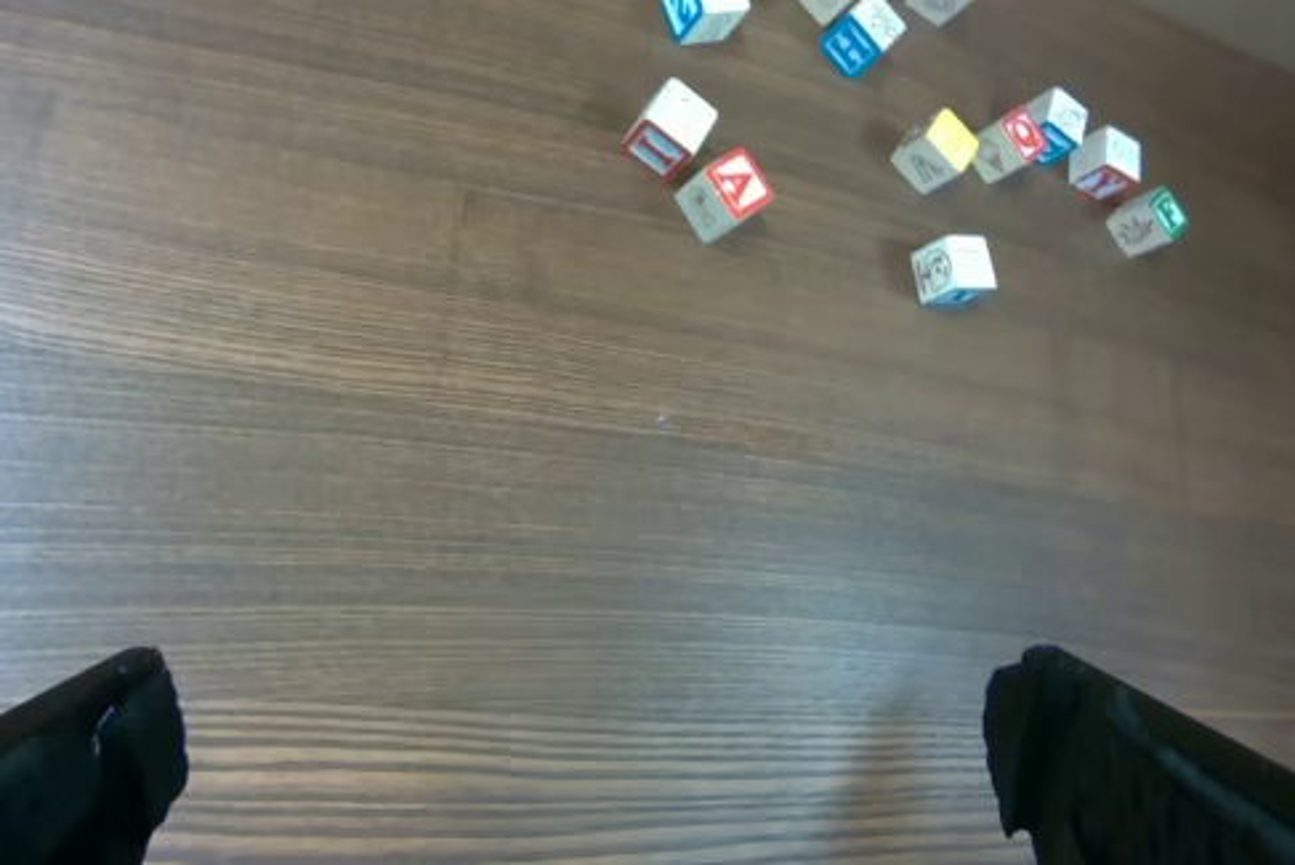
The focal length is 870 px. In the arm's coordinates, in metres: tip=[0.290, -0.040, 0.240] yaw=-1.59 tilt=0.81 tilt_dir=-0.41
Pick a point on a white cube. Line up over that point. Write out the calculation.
White cube: pixel (953, 262)
Spot straight below the gripper: (331, 647)
Offset right in the picture ≈ 0.301 m
Offset up in the picture ≈ 0.202 m
Picture right, in the arm's axes = (cos(yaw), sin(yaw)) = (cos(-1.59), sin(-1.59)) = (-0.019, -1.000)
Picture up, in the arm's axes = (-sin(yaw), cos(yaw)) = (1.000, -0.019)
Move = offset right · picture right + offset up · picture up = 0.301 · (-0.019, -1.000) + 0.202 · (1.000, -0.019) = (0.196, -0.305) m
New position = tip + move = (0.290, -0.040) + (0.196, -0.305) = (0.486, -0.345) m
Length of the move = √(0.196² + (-0.305)²) = 0.363 m
Already lined up (within 0.02 m)? 0.363 ≥ 0.02, so no
